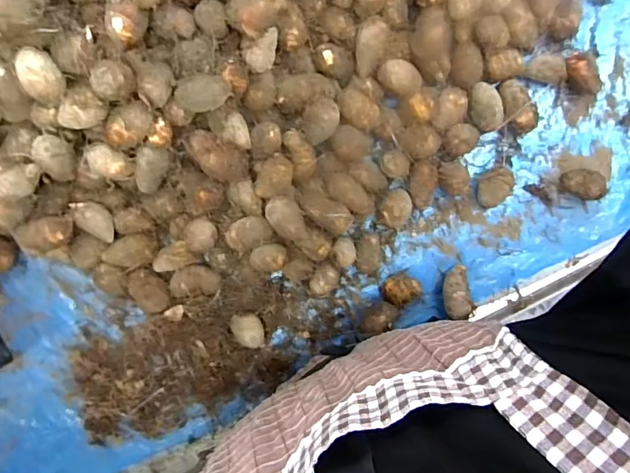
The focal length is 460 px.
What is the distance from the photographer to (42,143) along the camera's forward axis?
499mm

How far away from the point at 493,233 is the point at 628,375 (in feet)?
1.358

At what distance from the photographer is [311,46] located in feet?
1.757

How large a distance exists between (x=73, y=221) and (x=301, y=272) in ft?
0.866

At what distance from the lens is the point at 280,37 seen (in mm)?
499

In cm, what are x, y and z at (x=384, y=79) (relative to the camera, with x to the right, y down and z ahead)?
(8.2, -18.0, 52.9)

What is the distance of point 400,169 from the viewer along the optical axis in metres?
0.541

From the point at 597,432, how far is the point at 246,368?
1.557 ft

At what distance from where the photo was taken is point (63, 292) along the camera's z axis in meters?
0.603

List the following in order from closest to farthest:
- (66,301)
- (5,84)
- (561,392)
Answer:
1. (561,392)
2. (5,84)
3. (66,301)

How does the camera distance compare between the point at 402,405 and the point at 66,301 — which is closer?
the point at 402,405

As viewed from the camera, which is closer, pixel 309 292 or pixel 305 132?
pixel 305 132

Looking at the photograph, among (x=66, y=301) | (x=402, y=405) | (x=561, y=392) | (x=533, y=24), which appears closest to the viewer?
(x=561, y=392)

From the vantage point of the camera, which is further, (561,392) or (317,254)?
(317,254)

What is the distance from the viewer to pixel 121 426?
0.605m

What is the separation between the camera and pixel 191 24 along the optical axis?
46.2 cm

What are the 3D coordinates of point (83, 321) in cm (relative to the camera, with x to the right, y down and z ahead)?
(-28.7, 10.7, 60.2)

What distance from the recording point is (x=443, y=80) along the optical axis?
1.773ft

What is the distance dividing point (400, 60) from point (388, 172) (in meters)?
0.125

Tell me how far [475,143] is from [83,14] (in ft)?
1.430

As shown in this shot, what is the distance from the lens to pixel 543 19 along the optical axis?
53.9 cm

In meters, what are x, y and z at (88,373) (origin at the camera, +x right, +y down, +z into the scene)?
(-0.280, 0.172, 0.599)

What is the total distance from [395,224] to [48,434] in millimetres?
518
